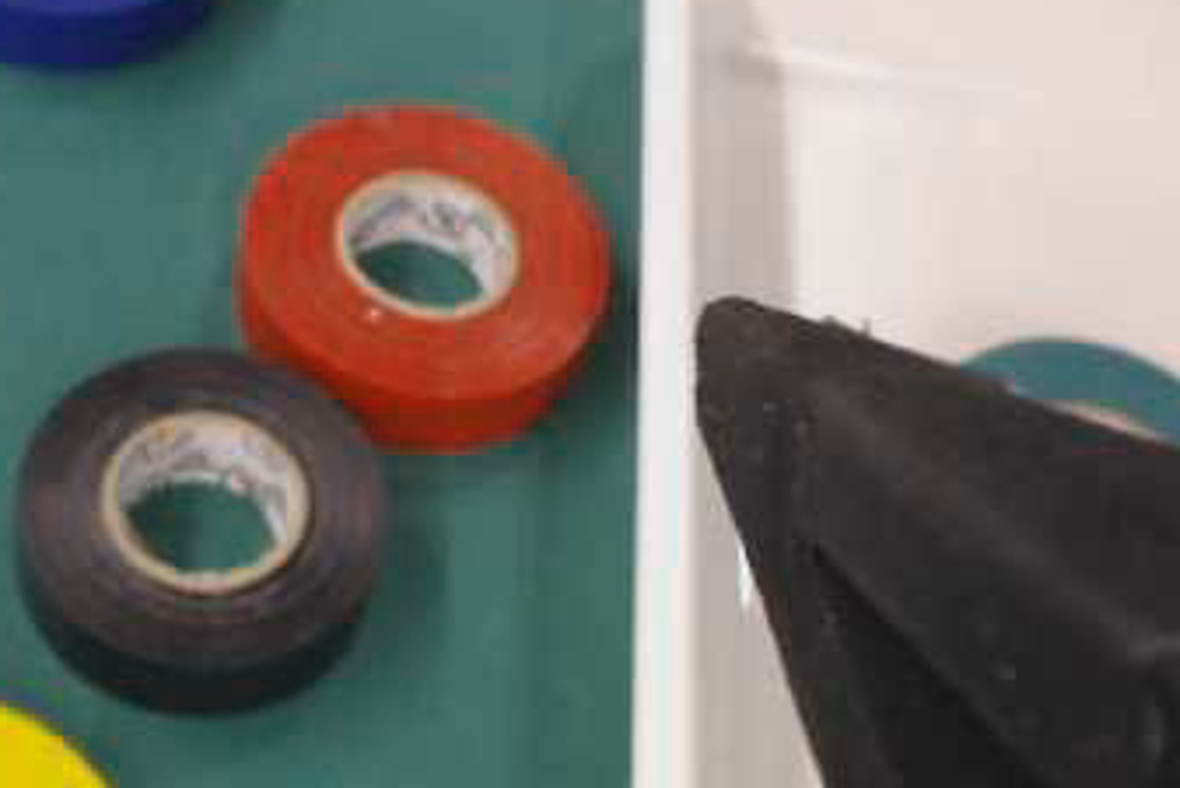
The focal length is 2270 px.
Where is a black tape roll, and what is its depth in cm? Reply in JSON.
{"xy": [169, 635], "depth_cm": 37.8}
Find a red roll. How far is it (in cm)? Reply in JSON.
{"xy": [442, 379], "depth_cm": 41.9}
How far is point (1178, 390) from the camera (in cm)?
43.5
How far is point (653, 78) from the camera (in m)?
0.444
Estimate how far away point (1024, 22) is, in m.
0.495
